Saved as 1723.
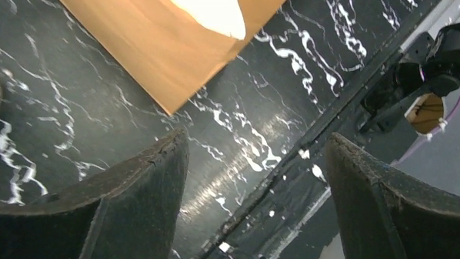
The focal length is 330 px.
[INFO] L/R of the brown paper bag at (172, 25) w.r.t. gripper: Left
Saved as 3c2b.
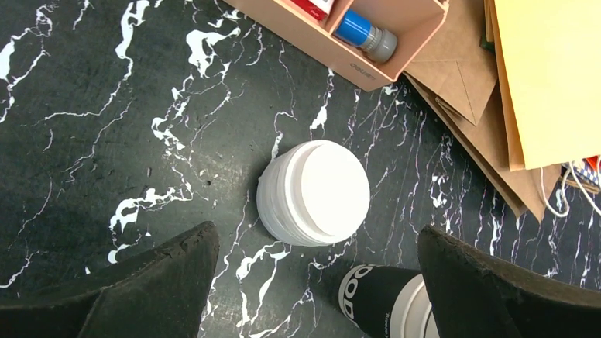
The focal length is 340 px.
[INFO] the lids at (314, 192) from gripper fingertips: 4.5 in
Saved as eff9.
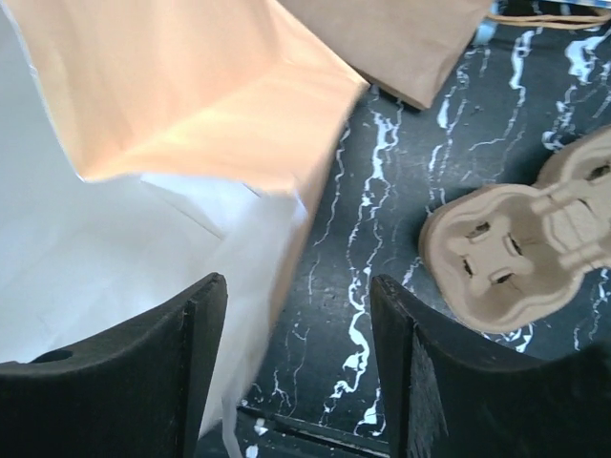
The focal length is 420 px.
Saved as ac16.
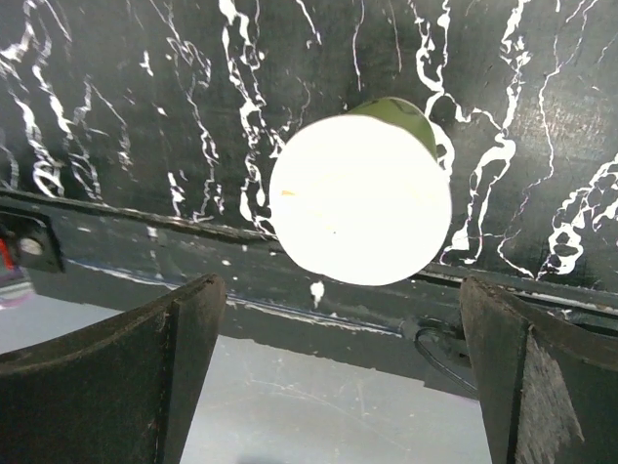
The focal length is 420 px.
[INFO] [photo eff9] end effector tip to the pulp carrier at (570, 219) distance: 10.2 in
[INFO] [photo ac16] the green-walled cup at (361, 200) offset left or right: 0.3 in to the right
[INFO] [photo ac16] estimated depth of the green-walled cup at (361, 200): 7.6 in
